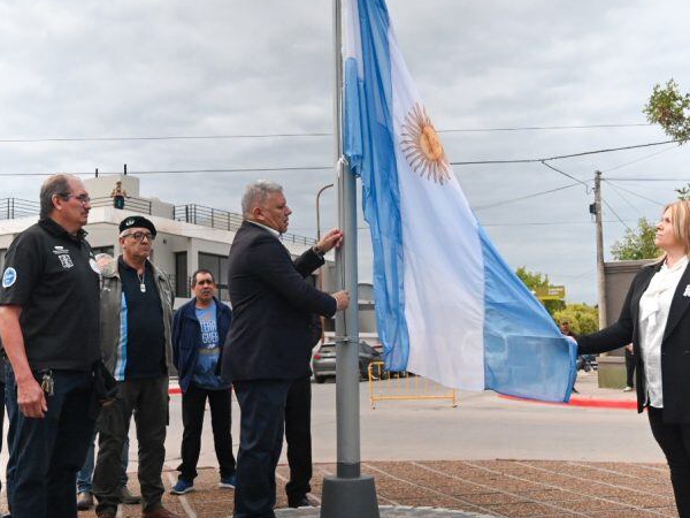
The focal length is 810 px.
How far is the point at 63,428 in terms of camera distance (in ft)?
12.7

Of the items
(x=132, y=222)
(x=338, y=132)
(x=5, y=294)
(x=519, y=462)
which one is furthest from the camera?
(x=519, y=462)

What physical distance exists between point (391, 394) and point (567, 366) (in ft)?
58.8

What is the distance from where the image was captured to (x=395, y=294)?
4622 millimetres

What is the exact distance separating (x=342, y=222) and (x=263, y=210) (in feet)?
1.55

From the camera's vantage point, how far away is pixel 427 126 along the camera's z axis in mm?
5046

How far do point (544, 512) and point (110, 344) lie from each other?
3170 millimetres

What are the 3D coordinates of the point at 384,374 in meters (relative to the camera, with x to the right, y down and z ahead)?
(1.43, 4.23, 29.50)

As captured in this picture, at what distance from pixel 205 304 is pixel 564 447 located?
5.06 metres

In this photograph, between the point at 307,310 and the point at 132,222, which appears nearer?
the point at 307,310

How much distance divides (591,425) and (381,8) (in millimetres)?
9514

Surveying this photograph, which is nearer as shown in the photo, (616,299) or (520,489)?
(520,489)

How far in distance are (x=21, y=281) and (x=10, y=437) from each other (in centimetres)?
77

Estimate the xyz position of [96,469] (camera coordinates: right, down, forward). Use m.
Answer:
(-1.70, 1.43, 5.34)

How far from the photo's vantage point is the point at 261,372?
4.12 metres

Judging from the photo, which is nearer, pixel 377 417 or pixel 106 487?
pixel 106 487

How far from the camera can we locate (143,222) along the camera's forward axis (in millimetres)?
5643

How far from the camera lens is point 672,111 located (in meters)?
17.5

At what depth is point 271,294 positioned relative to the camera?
4.25 meters

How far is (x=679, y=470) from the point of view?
13.8 ft

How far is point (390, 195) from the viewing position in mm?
4711

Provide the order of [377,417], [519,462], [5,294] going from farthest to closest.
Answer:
[377,417]
[519,462]
[5,294]

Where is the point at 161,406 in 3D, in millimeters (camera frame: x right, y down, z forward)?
(-1286, 1035, 5537)
